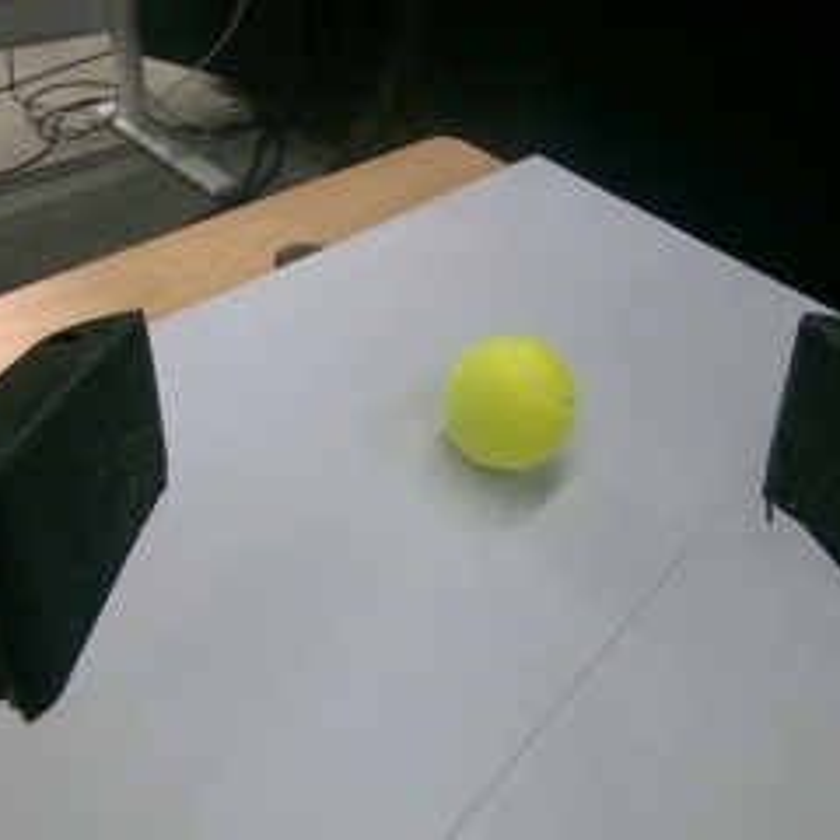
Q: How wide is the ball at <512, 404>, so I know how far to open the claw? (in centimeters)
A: 6.4 cm
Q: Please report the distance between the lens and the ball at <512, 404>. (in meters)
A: 0.353 m
